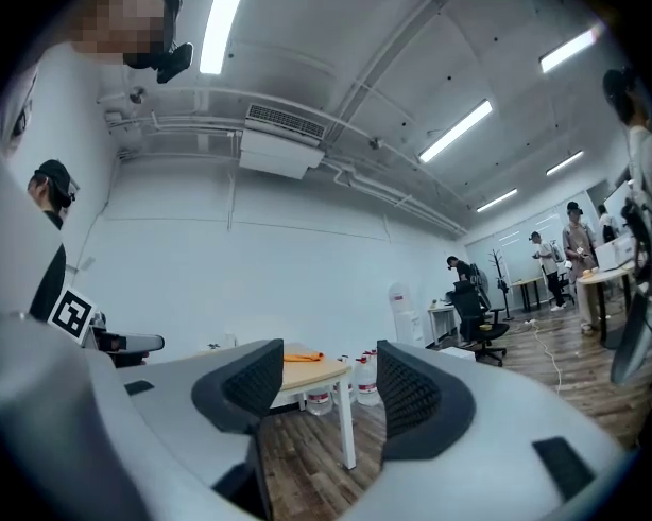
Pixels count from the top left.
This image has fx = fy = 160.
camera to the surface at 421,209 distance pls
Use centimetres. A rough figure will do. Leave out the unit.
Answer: 310
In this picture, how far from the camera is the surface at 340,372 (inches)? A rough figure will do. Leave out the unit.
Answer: 29
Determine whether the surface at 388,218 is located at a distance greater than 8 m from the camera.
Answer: no
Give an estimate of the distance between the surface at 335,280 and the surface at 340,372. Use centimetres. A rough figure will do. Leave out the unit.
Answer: 138
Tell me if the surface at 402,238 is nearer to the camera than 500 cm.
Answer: yes
